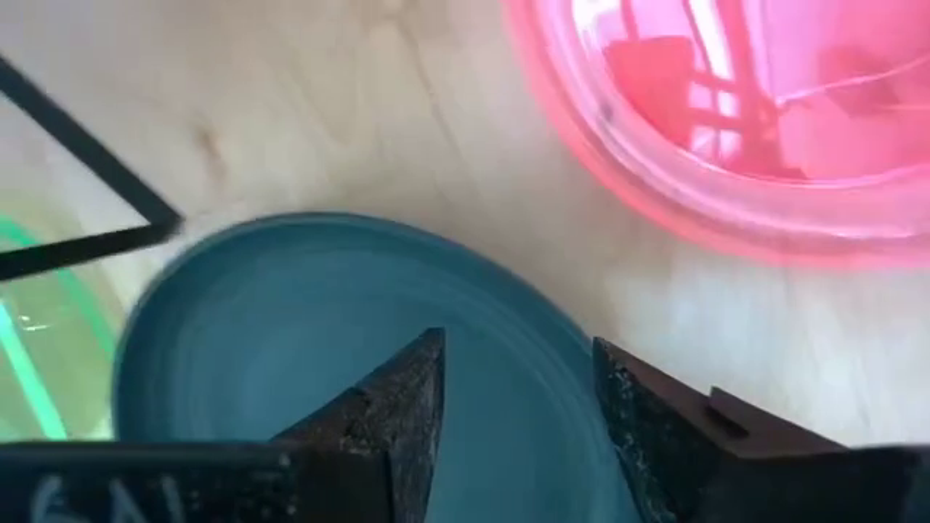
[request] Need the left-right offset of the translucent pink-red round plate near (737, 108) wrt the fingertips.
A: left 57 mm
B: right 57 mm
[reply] B
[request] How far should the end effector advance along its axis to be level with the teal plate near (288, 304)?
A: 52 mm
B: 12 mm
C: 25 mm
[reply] A
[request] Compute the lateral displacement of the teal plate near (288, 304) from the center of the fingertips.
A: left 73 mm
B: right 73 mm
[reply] A
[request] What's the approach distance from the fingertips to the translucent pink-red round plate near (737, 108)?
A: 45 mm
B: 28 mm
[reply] B
